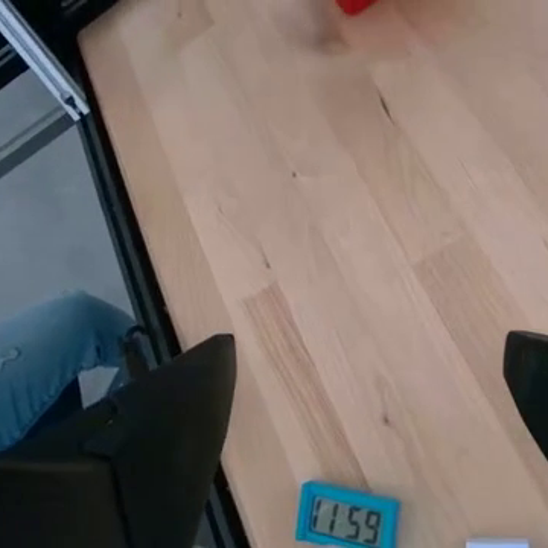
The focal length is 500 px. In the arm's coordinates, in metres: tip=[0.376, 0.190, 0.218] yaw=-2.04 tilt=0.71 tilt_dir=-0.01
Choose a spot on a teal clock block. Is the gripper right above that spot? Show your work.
Teal clock block: at (350, 516)
Going straight down, the gripper lands at: (473, 389)
Error right in the picture ≈ -0.079 m
Error up in the picture ≈ -0.078 m
Picture right, in the arm's axes = (cos(yaw), sin(yaw)) = (cos(-2.04), sin(-2.04)) = (-0.452, -0.892)
Picture up, in the arm's axes = (-sin(yaw), cos(yaw)) = (0.892, -0.452)
Move = error right × picture right + error up × picture up = -0.079 × (-0.452, -0.892) + (-0.078) × (0.892, -0.452) = (-0.034, 0.106) m
Goal = tip + move = (0.376, 0.190) + (-0.034, 0.106) = (0.342, 0.296) m
Distance to move = √((-0.034)² + 0.106²) = 0.111 m
Lined up (within 0.02 m)? 0.111 ≥ 0.02, so no
